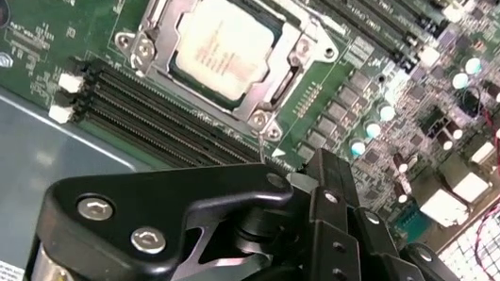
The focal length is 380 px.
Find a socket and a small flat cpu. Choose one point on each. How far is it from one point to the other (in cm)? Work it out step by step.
Socket: pixel (170, 60), depth ≈ 19.6 cm
Small flat cpu: pixel (225, 42), depth ≈ 18.9 cm
Gap across the image ≈ 3.1 cm
Depth gap = 19.6 - 18.9 = 0.7 cm
Total distance = √(gap across the image² + depth gap²) = √(3.1² + 0.7²) = 3.2 cm
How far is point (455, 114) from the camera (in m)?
0.214
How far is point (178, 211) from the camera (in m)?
0.083
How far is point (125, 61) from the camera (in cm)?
20.3
